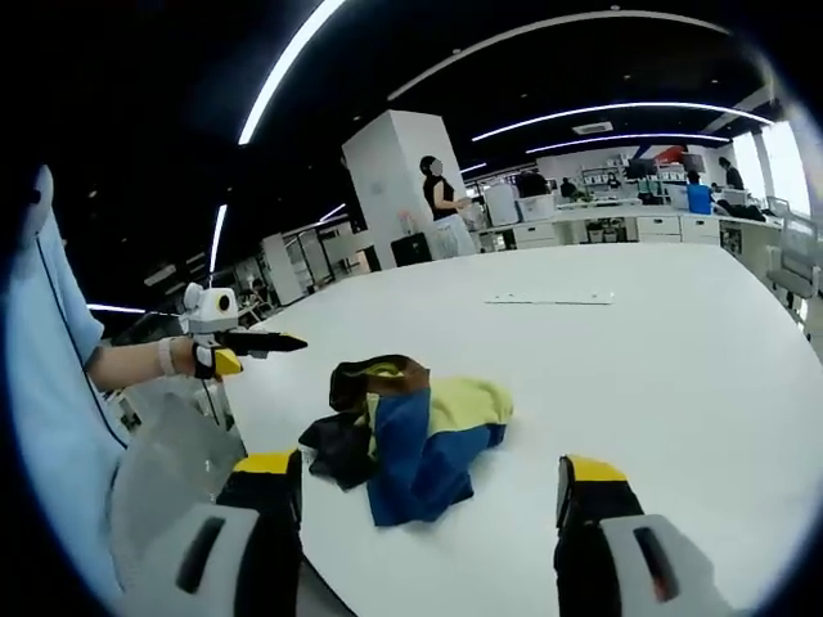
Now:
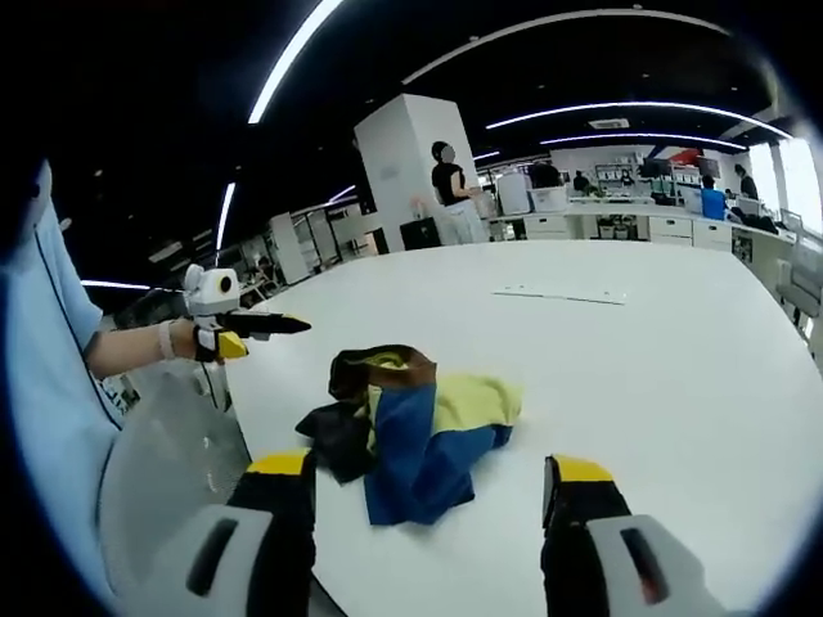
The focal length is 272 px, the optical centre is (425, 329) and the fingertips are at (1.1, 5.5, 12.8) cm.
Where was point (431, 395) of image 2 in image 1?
[425, 399]
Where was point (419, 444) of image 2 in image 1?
[416, 445]
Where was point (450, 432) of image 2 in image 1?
[446, 433]
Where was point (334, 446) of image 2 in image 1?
[335, 455]
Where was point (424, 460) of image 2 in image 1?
[421, 461]
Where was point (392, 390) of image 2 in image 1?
[389, 396]
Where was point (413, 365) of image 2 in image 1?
[407, 373]
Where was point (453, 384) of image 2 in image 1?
[447, 389]
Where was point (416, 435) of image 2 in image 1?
[412, 437]
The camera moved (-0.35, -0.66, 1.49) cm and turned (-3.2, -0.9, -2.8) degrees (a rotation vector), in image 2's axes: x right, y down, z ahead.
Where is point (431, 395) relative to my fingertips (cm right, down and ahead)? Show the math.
In image 1: (425, 399)
Lens distortion: small
Without the rotation = (425, 399) rotated by (3.2, 0.9, 2.8) degrees = (426, 383)
Parallax in y = 383 − 395 = -12 px
Pixels from centre = 383 − 329 = 54 px
Depth = (focal length × move down − pixels from centre × move ahead) ÷ parallax = (272 × (-0.66) − 54 × 1.49) ÷ (-12) = (-179.52 − 80.46) ÷ (-12) = -259.98 ÷ (-12) = 21.7 cm
Right of the camera = (x − centre x) × depth ÷ focal length = (431 − 425) × 21.7 ÷ 272 = 0.5 cm
Down from the camera = (y − centre y) × depth ÷ focal length = (395 − 329) × 21.7 ÷ 272 = 5.3 cm
Offset = (right, down, depth) − fingertips = (0.5, 5.3, 21.7) − (1.1, 5.5, 12.8) = (-0.6, -0.2, 8.9) cm
Would the fingertips close on that exact spot? no
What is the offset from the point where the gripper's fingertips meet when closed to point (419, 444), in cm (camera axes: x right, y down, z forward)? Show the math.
In image 1: (416, 445)
Lens distortion: small
Without the rotation = (416, 445) rotated by (3.2, 0.9, 2.8) degrees = (415, 427)
Parallax in y = 427 − 444 = -17 px
Pixels from centre = 427 − 329 = 98 px
Depth = (focal length × move down − pixels from centre × move ahead) ÷ parallax = (272 × (-0.66) − 98 × 1.49) ÷ (-17) = (-179.52 − 146.02) ÷ (-17) = -325.54 ÷ (-17) = 19.1 cm
Right of the camera ≈ -0.4 cm
Down from the camera ≈ 8.6 cm
Offset = (right, down, depth) − fingertips = (-0.4, 8.6, 19.1) − (1.1, 5.5, 12.8) = (-1.5, 3.1, 6.3) cm
Would the fingertips close on that exact spot? no
